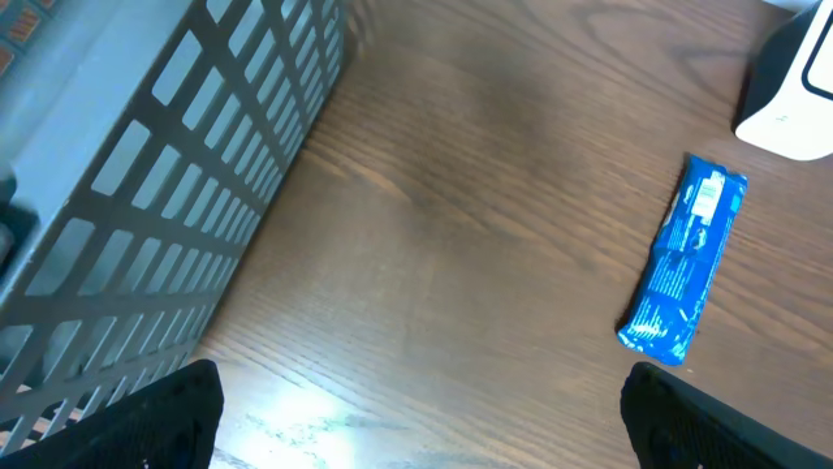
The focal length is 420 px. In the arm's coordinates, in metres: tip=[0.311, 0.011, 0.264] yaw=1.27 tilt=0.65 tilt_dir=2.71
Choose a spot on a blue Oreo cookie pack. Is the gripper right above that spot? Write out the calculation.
Blue Oreo cookie pack: at (686, 249)
Spot straight below the gripper: (385, 334)
Offset right in the image ~ 0.264 m
Offset up in the image ~ 0.076 m
Image right, in the arm's axes = (cos(yaw), sin(yaw)) = (cos(1.27), sin(1.27)) = (0.296, 0.955)
Image up, in the arm's axes = (-sin(yaw), cos(yaw)) = (-0.955, 0.296)
Move = offset right * image right + offset up * image up = 0.264 * (0.296, 0.955) + 0.076 * (-0.955, 0.296) = (0.006, 0.275) m
New position = tip + move = (0.311, 0.011) + (0.006, 0.275) = (0.317, 0.286) m
Distance to move = sqrt(0.006**2 + 0.275**2) = 0.275 m
Lined up (within 0.02 m)? 0.275 >= 0.02, so no
